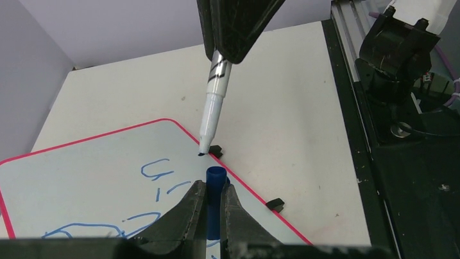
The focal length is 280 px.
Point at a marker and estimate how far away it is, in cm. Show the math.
Location: (221, 65)
Edge pixels: (203, 154), (223, 56)
Size in pixels = sqrt((223 - 203)**2 + (154 - 56)**2) = 100 px
Physical size ~ 4.8 cm
Depth = focal length * physical size / size in pixels = 280 * 4.8 / 100 = 13.4 cm
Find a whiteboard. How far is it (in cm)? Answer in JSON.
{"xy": [94, 186], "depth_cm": 38.6}
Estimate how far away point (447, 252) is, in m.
0.346
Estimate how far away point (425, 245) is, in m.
0.357
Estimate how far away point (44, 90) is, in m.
0.728
